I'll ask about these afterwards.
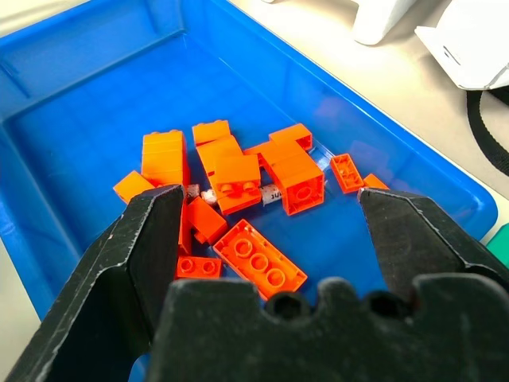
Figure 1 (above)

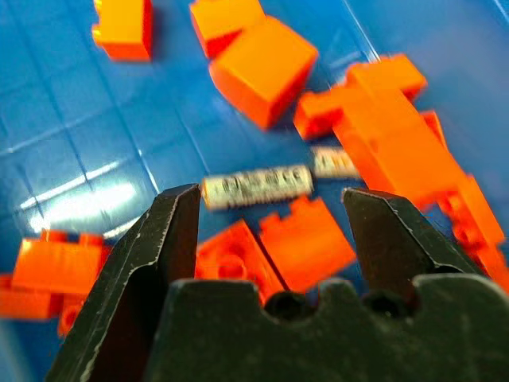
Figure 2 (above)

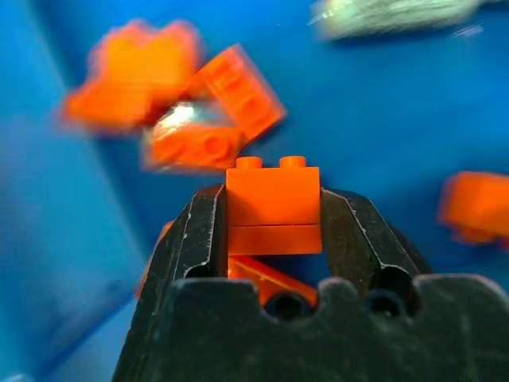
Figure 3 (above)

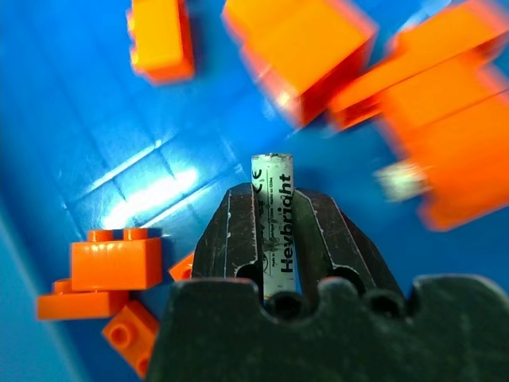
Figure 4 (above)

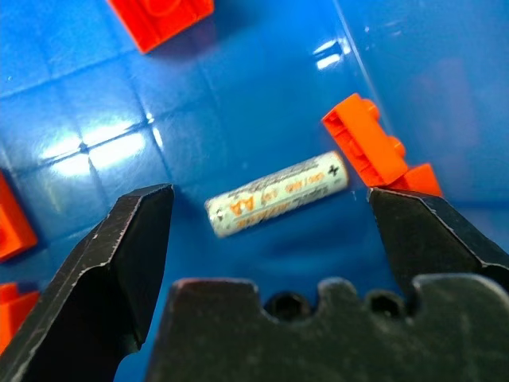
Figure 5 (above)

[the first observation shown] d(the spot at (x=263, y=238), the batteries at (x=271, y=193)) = 3.2 centimetres
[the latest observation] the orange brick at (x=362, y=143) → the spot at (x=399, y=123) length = 2.7 centimetres
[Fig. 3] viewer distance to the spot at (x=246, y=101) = 11.4 centimetres
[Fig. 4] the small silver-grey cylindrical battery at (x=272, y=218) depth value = 11.3 centimetres
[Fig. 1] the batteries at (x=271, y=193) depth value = 21.5 centimetres
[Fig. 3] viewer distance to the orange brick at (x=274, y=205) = 10.6 centimetres
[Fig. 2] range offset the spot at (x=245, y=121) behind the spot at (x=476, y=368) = 10.5 centimetres
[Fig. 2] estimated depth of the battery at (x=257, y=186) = 13.2 centimetres
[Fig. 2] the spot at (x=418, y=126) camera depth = 12.6 centimetres
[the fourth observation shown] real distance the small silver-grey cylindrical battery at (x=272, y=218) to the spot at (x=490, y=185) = 7.2 centimetres
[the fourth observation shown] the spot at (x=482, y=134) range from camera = 10.0 centimetres
